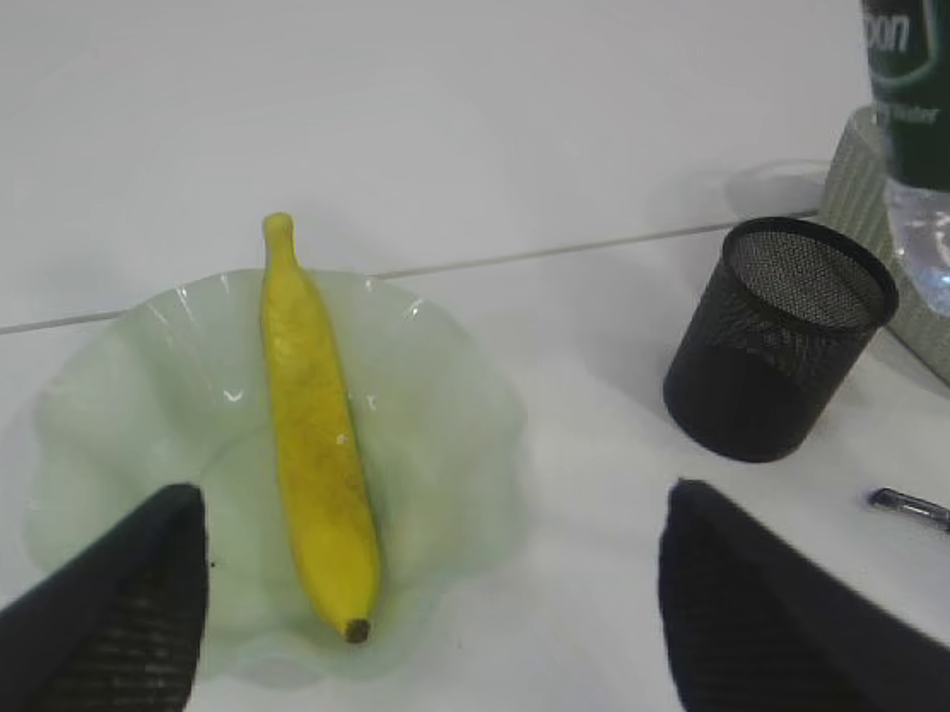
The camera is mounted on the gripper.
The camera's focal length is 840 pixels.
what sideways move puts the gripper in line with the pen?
The lateral shift required before the jaws line up with the pen is 26.6 cm right.
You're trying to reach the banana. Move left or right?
For alignment with the banana, the direction of travel is left.
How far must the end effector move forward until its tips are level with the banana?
The axial distance from the jaws to the banana is 22.1 cm.
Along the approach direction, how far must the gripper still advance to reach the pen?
The gripper's remaining advance to be level with the pen is 26.7 cm.
